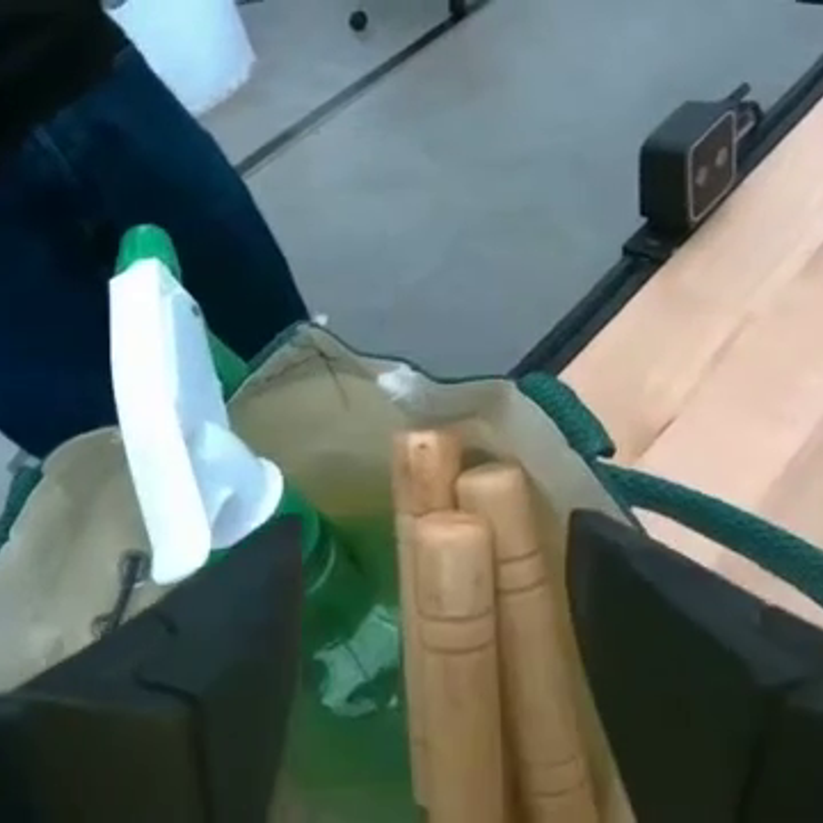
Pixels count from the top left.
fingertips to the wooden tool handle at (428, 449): 0.056 m
